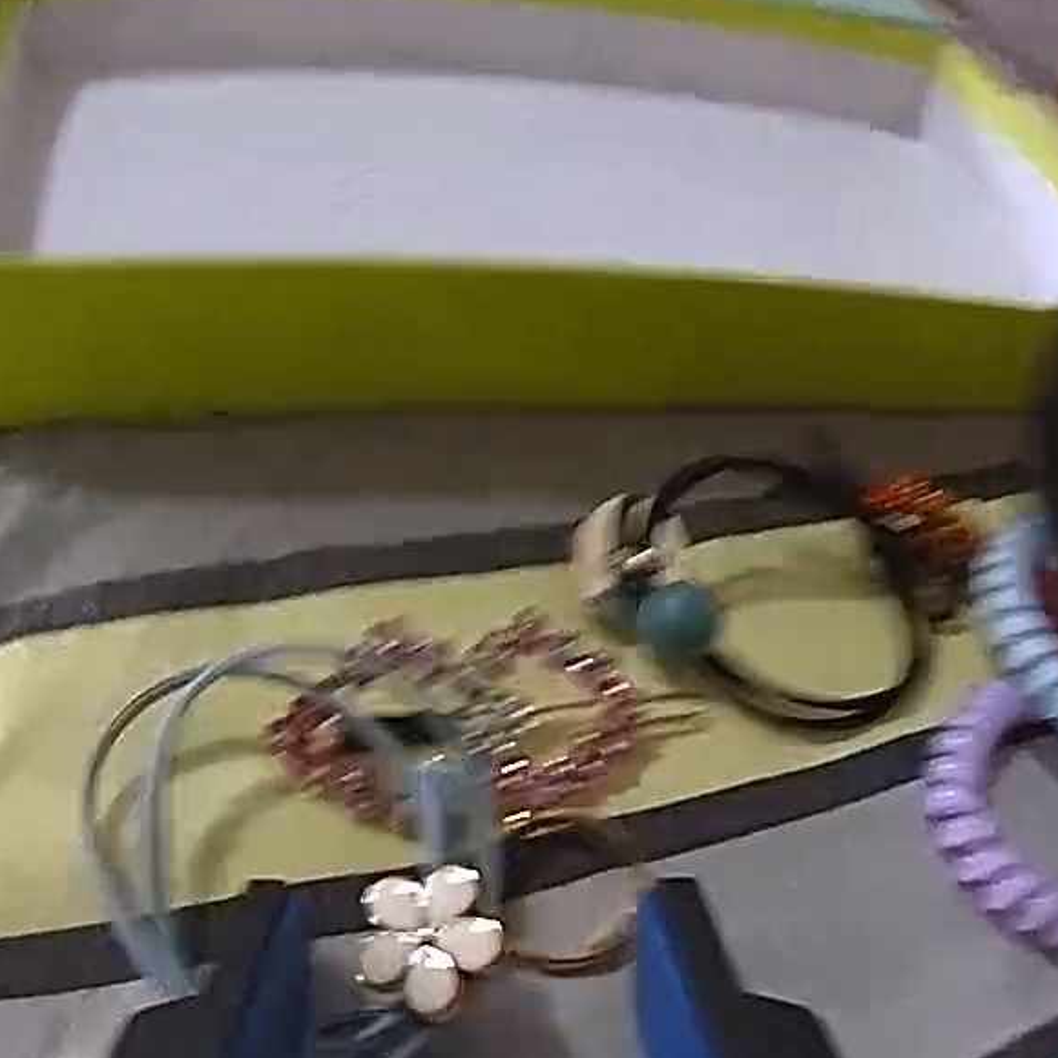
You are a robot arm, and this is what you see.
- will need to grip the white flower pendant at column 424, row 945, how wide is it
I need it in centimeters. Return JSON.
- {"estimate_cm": 1.6}
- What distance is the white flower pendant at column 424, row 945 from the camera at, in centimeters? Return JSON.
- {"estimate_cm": 11.8}
